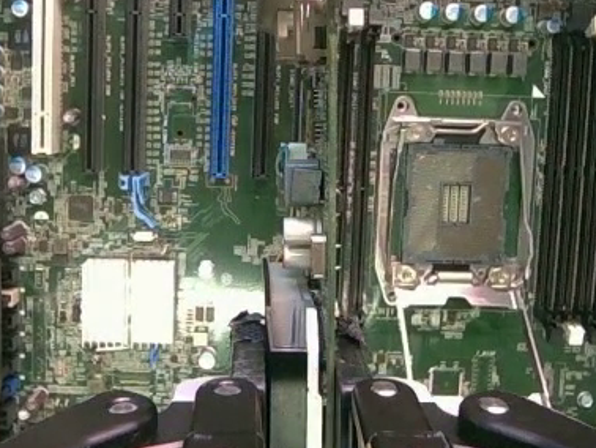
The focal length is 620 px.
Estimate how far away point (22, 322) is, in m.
0.304
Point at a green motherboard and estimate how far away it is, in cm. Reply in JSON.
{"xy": [167, 158], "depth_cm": 29.9}
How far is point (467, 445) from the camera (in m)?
0.096
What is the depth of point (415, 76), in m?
0.299
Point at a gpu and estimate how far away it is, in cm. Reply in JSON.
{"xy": [295, 369], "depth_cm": 12.7}
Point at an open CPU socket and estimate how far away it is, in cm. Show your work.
Position in the image: (453, 197)
Edges: (452, 298), (455, 118)
Size in the image = √((455 − 452)² + (298 − 118)²) = 180 px
Real size ≈ 8.7 cm
Depth = focal length × real size ÷ size in the image = 620 × 8.7 ÷ 180 = 30.0 cm
